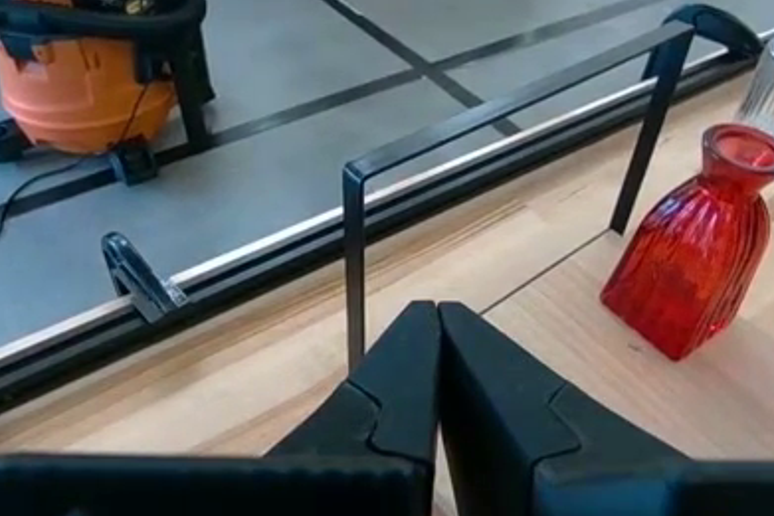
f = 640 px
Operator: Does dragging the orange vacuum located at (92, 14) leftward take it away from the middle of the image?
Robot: yes
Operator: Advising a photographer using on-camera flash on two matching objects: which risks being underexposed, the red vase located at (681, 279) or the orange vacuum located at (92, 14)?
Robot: the orange vacuum
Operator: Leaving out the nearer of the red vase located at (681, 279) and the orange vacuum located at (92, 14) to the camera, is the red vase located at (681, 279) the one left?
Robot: no
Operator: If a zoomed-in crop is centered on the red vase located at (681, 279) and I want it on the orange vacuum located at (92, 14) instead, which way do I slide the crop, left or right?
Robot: left
